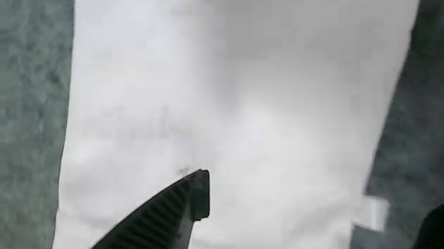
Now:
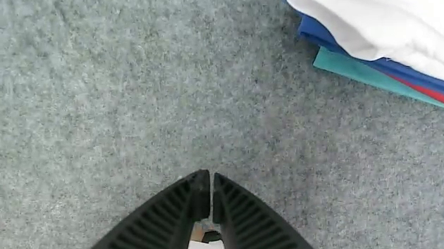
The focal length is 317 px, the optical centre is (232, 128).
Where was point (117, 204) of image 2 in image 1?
out of view
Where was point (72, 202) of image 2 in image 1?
out of view
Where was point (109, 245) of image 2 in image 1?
on the gripper
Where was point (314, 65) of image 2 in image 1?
out of view
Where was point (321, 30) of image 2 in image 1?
out of view
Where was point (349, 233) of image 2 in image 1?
out of view
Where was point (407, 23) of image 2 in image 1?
out of view
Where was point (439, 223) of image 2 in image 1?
out of view
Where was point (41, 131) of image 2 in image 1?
out of view
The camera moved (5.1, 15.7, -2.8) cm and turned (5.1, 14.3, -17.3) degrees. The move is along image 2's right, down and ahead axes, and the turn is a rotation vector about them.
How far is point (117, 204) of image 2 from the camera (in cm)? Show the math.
In image 1: out of view, so can't triangulate
Depth ≈ 23.2 cm
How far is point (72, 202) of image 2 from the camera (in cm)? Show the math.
In image 1: out of view, so can't triangulate
Depth ≈ 23.0 cm
